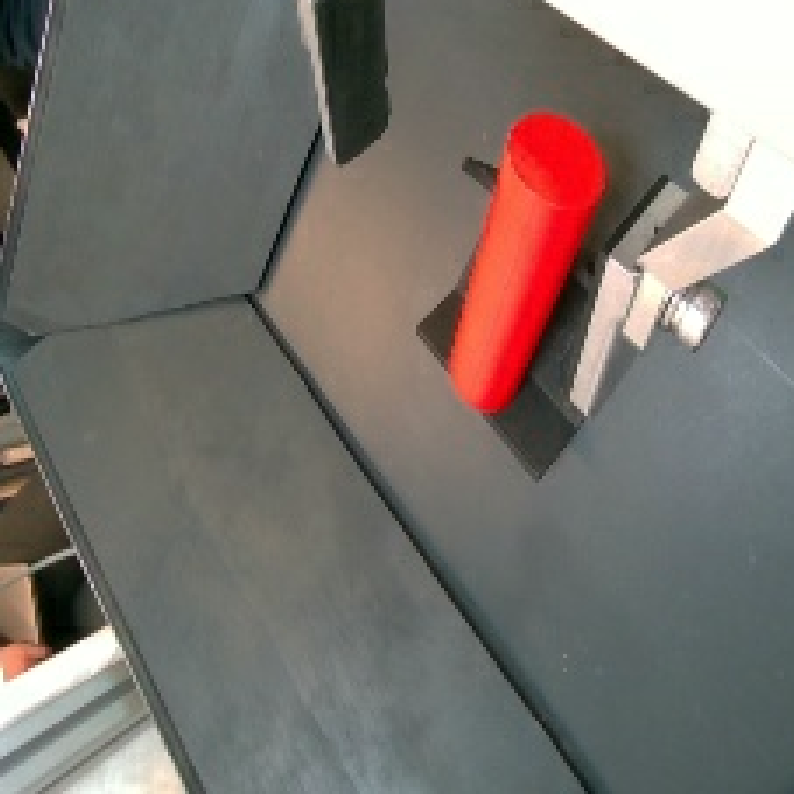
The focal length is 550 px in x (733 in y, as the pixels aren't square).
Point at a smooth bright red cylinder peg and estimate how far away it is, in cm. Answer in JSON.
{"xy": [550, 176], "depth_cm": 25.6}
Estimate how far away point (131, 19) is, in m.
0.428
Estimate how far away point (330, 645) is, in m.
0.420
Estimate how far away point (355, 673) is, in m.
0.413
